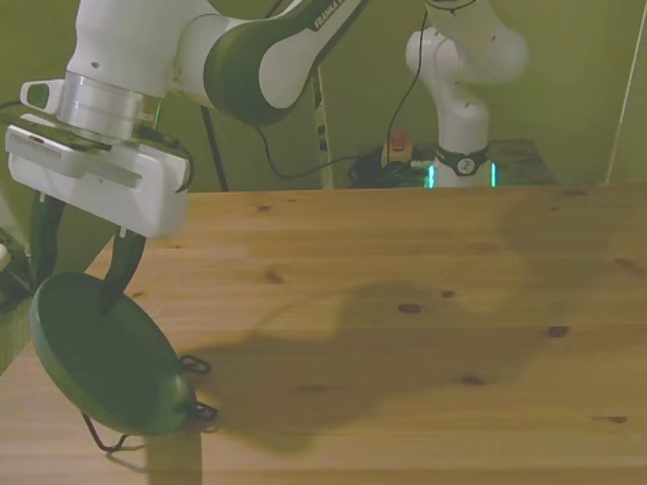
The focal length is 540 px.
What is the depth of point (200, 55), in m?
0.510
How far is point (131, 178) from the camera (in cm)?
49.7
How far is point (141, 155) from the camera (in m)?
0.489
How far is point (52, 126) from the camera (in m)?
0.509
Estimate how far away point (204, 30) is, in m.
0.517
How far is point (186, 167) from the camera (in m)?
0.493
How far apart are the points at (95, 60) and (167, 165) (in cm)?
10.9
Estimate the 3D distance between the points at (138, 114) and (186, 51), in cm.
7.9
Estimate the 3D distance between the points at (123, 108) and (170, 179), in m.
0.076
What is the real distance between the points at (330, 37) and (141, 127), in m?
0.212
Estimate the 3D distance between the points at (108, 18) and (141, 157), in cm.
12.1
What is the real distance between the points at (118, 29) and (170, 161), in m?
0.120
